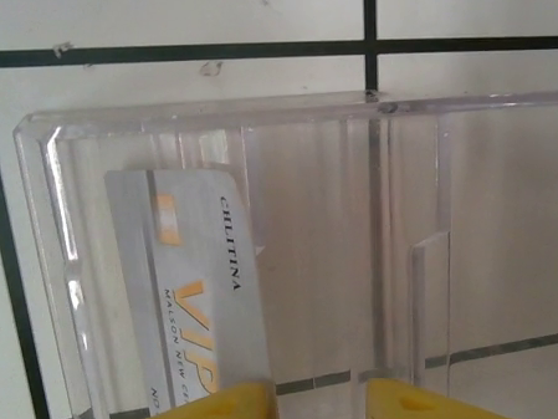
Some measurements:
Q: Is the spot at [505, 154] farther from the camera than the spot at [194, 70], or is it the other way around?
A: The spot at [505, 154]
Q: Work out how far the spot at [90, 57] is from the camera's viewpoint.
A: 0.124 m
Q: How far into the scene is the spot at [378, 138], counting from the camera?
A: 0.142 m
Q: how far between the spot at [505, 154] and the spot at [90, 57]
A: 0.122 m
